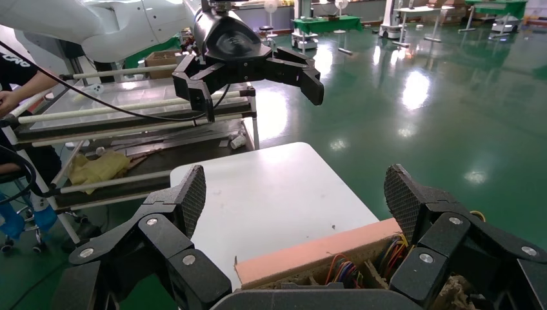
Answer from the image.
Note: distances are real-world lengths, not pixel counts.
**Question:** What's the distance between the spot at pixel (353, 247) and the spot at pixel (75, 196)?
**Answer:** around 1.599 meters

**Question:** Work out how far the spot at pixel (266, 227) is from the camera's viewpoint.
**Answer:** around 0.745 meters

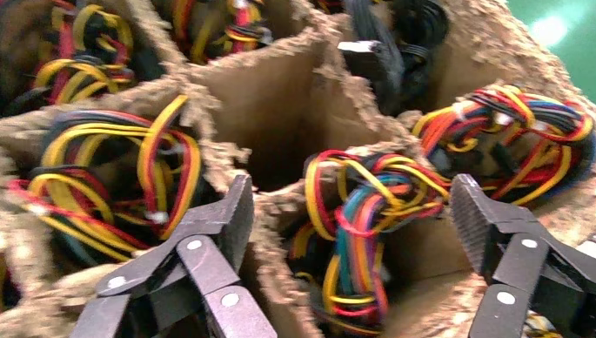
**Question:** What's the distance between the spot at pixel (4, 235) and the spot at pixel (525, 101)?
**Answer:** around 0.240 meters

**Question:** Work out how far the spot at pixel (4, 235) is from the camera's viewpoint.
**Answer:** around 0.162 meters

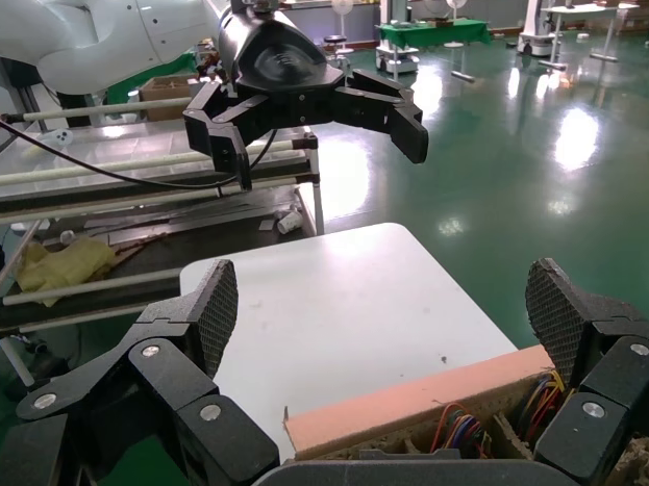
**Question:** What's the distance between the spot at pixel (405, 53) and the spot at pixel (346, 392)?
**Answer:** around 4.951 meters

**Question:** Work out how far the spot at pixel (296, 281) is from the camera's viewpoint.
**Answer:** around 0.933 meters

